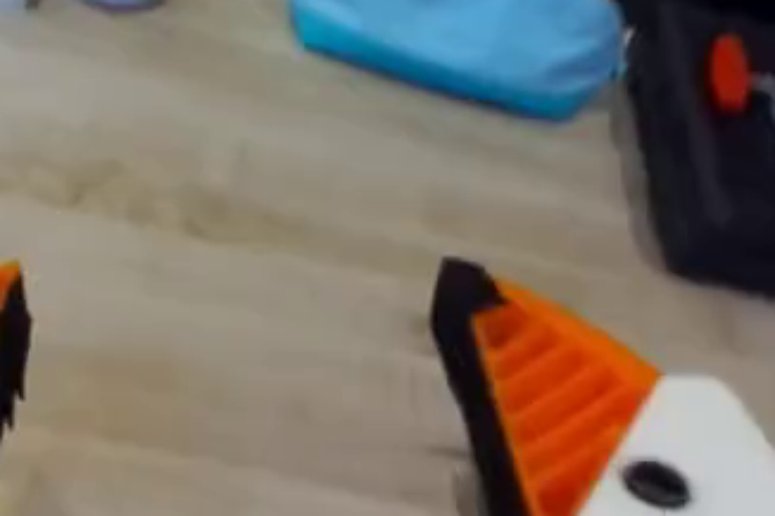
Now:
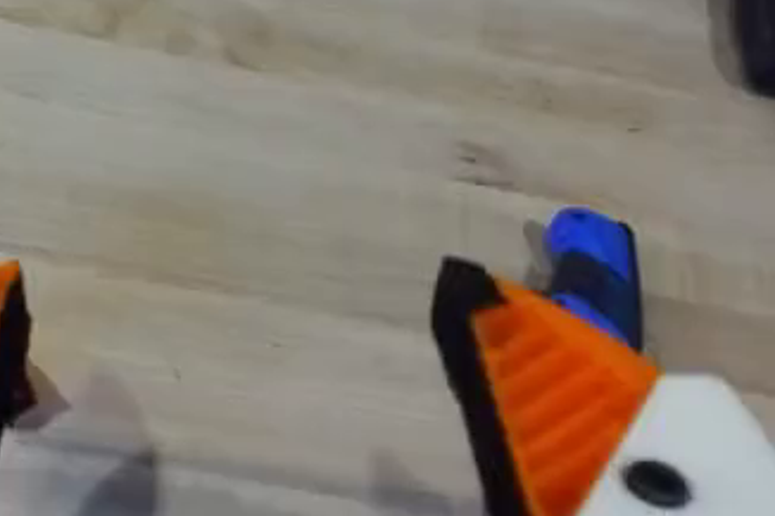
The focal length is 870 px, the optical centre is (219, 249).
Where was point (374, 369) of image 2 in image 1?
out of view
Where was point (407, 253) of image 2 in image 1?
[362, 417]
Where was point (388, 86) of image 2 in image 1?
[339, 260]
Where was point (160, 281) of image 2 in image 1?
[116, 442]
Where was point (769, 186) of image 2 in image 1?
[696, 363]
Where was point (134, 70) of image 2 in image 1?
[97, 237]
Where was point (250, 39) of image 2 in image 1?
[209, 212]
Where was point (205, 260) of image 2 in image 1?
[162, 422]
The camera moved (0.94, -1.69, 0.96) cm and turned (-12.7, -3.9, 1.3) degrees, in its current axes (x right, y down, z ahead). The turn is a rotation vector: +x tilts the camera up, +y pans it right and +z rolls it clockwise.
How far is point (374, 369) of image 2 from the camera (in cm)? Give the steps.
In image 1: out of view, so can't triangulate
Estimated depth ≈ 43.2 cm
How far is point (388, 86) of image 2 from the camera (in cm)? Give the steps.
In image 1: (339, 260)
Lens distortion: small
Corrected for the turn = (339, 260) rotated by (12.7, 3.9, -1.3) degrees = (402, 60)
Parallax in y = 60 - 86 = -26 px
Pixels from centre = 60 - 249 = -189 px
Depth = (focal length * move down - pixels from centre * move ahead) / parallax = (870 * (-1.69) - (-189) * 0.96) / (-26) = (-1470.3 - (-181.44)) / (-26) = -1288.86 / (-26) = 49.6 cm
